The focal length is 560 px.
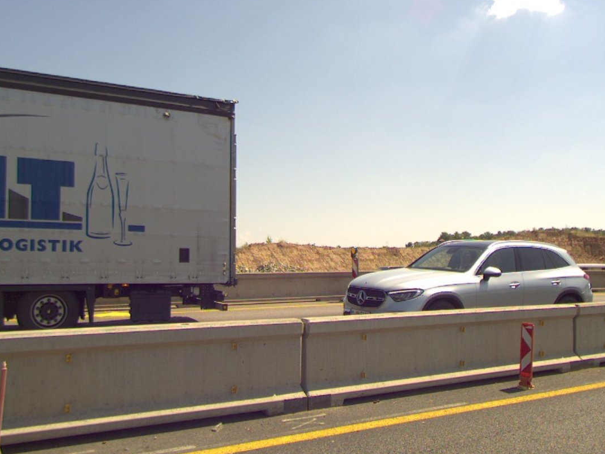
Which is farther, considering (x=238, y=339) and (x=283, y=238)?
(x=283, y=238)

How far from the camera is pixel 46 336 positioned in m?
4.06

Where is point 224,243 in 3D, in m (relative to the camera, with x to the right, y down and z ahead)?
(-1.37, 0.29, 9.72)

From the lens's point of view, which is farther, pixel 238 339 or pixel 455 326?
pixel 455 326

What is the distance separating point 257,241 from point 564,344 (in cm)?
527

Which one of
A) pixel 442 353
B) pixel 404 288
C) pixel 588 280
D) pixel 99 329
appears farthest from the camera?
pixel 588 280

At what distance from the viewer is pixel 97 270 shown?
347 inches

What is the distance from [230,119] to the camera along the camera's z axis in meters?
9.82

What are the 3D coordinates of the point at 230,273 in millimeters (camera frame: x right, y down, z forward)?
(-1257, 789, 9707)

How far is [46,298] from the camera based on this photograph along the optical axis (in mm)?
8856

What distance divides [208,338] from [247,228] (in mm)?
5389

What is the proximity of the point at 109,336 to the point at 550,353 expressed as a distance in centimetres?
527

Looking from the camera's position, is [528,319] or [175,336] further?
[528,319]

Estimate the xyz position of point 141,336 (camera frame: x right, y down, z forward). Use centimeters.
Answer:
(-128, 84, 439)

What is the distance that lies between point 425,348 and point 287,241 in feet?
203

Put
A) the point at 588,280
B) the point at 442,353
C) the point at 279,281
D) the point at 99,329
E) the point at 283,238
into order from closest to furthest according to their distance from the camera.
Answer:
1. the point at 99,329
2. the point at 442,353
3. the point at 588,280
4. the point at 279,281
5. the point at 283,238

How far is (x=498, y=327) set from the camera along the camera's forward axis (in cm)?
641

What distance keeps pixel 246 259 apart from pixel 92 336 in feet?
18.7

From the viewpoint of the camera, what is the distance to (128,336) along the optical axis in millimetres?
4311

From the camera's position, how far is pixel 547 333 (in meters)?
6.91

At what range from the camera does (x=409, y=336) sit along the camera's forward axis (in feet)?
18.9

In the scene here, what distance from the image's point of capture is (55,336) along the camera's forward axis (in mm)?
4058

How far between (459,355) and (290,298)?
950 centimetres
